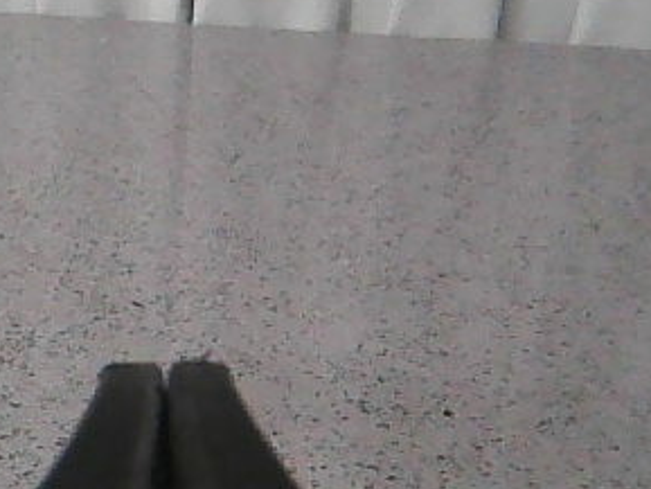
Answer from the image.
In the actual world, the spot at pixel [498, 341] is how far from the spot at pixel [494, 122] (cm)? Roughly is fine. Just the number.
23

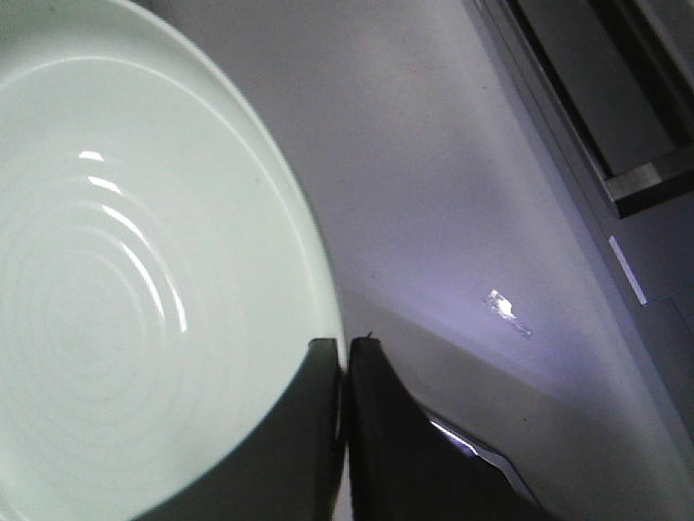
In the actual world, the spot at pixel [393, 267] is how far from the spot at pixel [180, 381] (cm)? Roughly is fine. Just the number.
98

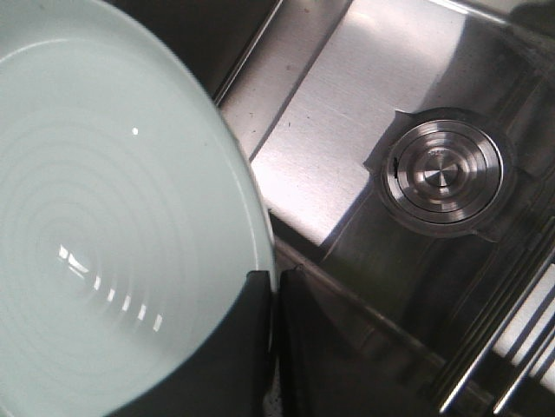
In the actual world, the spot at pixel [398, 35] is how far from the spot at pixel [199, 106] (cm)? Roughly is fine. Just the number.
45

